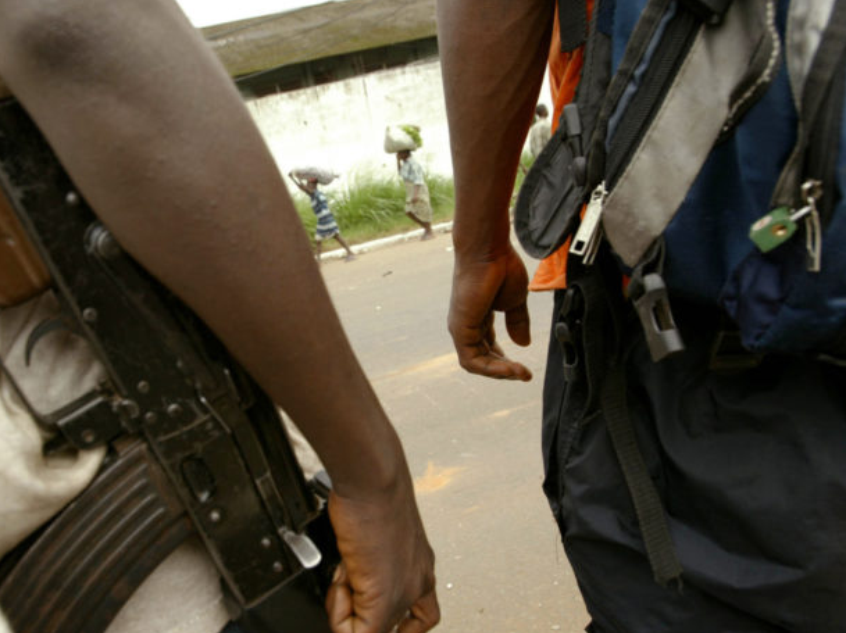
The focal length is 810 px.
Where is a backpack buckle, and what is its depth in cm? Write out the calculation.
Location: (654, 314)
Edges: (636, 271), (667, 356)
Size in pixels = √((667 - 636)² + (356 - 271)²) = 90 px
Real size ≈ 6.0 cm
Distance from the camera = focal length · real size / size in pixels = 810 · 6.0 / 90 = 54.0 cm
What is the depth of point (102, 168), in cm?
42.7
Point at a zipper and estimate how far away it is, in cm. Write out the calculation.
Location: (649, 92)
Edges: (604, 182), (689, 11)
Size in pixels = √((689 - 604)² + (182 - 11)²) = 191 px
Real size ≈ 12.3 cm
Distance from the camera = focal length · real size / size in pixels = 810 · 12.3 / 191 = 52.2 cm
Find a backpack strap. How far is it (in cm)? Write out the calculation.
Location: (613, 401)
Edges: (574, 260), (666, 585)
Size in pixels = √((666 - 574)² + (585 - 260)²) = 338 px
Real size ≈ 26.0 cm
Distance from the camera = focal length · real size / size in pixels = 810 · 26.0 / 338 = 62.3 cm
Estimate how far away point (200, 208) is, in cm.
43.4
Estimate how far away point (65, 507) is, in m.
0.48
